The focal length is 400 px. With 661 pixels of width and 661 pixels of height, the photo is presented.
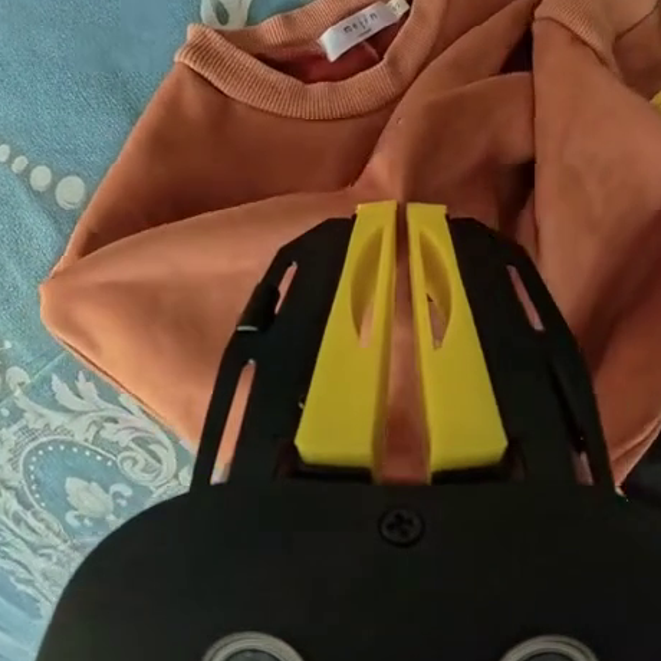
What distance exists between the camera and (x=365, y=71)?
0.258m

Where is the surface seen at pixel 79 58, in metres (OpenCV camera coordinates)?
(-0.193, -0.176, 0.219)

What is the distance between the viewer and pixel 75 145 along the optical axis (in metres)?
0.238

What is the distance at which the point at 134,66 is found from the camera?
232mm

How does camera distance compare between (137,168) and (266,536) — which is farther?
(137,168)

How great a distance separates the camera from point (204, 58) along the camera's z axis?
23.0 centimetres

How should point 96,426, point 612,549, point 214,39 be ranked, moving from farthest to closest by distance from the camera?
point 96,426, point 214,39, point 612,549

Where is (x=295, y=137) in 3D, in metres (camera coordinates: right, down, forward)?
(-0.029, -0.135, 0.266)

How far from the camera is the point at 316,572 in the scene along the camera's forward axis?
5.4 cm

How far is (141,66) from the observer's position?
23.3 cm

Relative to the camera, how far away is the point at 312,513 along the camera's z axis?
2.33 inches

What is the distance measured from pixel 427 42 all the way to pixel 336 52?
2.95 inches

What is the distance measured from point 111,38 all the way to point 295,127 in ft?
0.516

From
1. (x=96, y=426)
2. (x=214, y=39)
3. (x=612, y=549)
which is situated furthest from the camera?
(x=96, y=426)

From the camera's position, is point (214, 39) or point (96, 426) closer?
point (214, 39)

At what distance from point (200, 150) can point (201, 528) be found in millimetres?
263

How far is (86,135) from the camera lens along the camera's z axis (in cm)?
23.8

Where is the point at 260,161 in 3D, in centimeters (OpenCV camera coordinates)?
(-5.3, -11.8, 27.2)

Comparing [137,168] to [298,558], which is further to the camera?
[137,168]

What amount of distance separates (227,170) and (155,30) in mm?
120

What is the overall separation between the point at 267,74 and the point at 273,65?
0.47 inches

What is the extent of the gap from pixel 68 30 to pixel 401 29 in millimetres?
263

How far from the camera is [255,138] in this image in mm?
267
